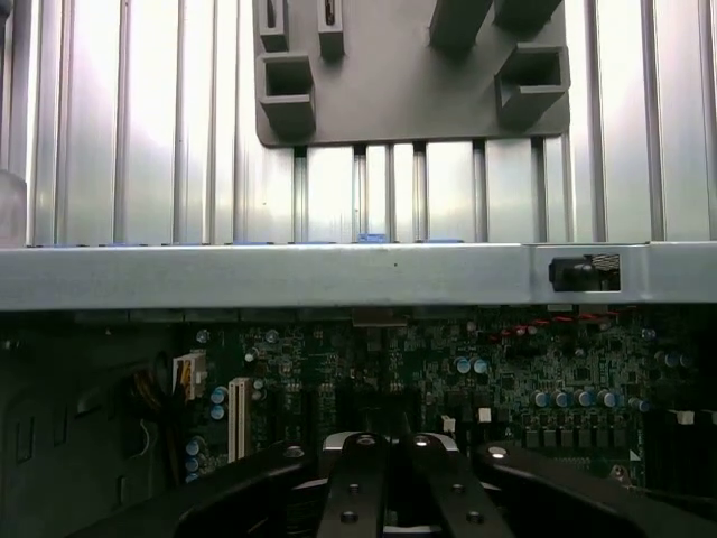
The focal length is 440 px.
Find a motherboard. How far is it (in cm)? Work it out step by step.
Pixel: (564, 381)
Edges: (195, 392), (683, 395)
Size in pixels = sqrt((683 - 195)^2 + (395 - 392)^2) = 488 px
True size ≈ 29.0 cm
Distance = focal length * true size / size in pixels = 440 * 29.0 / 488 = 26.1 cm
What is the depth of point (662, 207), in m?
0.290
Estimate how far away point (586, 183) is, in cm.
29.2
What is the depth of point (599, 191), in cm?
29.1
